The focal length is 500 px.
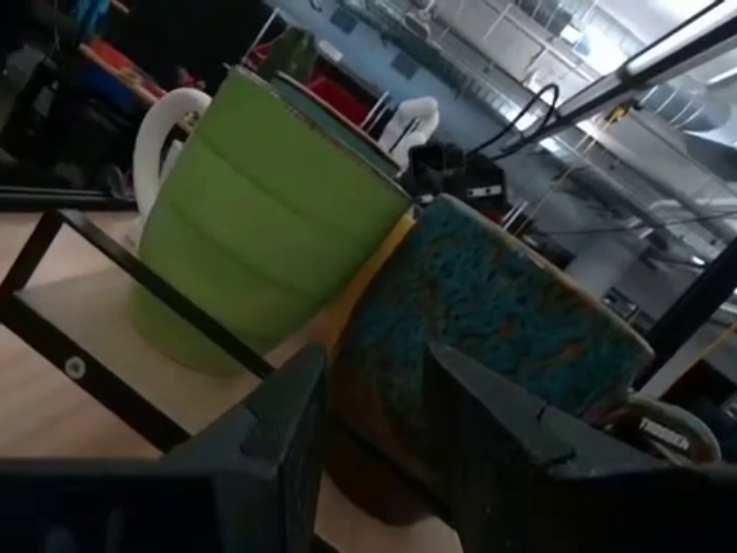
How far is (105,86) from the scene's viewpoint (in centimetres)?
276.6

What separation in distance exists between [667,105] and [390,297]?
457.9 cm

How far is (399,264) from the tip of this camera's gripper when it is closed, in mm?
98

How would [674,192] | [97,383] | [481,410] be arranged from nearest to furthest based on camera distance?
[481,410]
[97,383]
[674,192]

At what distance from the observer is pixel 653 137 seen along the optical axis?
4346 millimetres

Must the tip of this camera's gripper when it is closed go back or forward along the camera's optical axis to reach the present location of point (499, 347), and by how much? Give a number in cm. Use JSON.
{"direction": "forward", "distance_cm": 7.2}

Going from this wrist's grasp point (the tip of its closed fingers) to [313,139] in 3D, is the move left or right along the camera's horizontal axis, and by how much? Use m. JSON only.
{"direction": "left", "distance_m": 0.022}

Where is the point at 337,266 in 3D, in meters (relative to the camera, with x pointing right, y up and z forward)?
(-0.013, 0.004, 0.195)

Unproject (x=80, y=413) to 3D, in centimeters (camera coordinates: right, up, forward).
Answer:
(-20.4, -9.8, 33.6)

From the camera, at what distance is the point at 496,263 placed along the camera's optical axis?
0.598 feet

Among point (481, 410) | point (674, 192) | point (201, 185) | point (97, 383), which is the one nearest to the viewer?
point (481, 410)

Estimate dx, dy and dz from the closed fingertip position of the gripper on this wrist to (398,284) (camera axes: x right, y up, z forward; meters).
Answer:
(0.009, 0.017, 0.089)

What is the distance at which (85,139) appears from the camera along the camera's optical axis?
8.928 ft

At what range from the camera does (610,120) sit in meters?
4.388

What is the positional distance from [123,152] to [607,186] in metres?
4.035

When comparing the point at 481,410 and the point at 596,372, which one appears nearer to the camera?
the point at 481,410

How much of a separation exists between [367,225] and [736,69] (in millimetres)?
4475

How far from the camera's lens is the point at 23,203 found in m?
0.508

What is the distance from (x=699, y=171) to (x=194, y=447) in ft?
16.834

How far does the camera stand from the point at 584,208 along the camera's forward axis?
469.6cm

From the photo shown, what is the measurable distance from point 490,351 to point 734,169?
470.1 centimetres

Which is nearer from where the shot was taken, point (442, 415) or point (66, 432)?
point (442, 415)

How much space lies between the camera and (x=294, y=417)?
6.9 cm

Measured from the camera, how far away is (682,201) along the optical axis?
4.378 m

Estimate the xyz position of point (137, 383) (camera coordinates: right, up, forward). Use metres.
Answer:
(-0.079, -0.036, 0.164)

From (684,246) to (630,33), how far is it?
1934mm
